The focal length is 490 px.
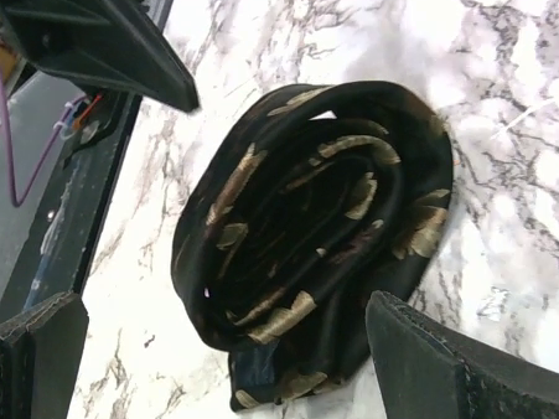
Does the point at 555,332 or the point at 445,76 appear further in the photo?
the point at 445,76

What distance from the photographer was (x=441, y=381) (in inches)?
3.67

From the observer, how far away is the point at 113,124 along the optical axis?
487 millimetres

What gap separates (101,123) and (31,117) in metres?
0.336

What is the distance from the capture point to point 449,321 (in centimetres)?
17.2

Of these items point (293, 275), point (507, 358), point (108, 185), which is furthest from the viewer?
point (108, 185)

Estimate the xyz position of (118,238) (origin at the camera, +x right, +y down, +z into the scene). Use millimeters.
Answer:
(-123, 22, 362)

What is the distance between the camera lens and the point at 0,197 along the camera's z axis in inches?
25.41

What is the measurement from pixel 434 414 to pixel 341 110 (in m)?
0.105

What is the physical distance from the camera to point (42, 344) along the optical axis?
0.365ft

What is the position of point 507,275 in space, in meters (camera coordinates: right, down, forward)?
(0.077, 0.023, 0.169)

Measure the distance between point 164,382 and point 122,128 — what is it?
0.302 meters

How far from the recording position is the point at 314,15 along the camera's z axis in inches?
13.88

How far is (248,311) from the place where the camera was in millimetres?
170

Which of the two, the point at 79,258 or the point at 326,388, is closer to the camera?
the point at 326,388

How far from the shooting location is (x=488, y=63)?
0.227 metres

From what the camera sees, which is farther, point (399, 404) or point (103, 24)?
point (103, 24)

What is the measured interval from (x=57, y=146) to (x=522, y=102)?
525 mm

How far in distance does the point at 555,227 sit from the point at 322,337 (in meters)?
0.086

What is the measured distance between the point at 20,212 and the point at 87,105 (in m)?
0.149

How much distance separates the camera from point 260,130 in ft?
0.533

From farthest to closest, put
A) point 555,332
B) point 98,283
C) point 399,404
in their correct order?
point 98,283, point 555,332, point 399,404

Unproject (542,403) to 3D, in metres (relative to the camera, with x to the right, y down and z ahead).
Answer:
(0.035, 0.026, 0.065)
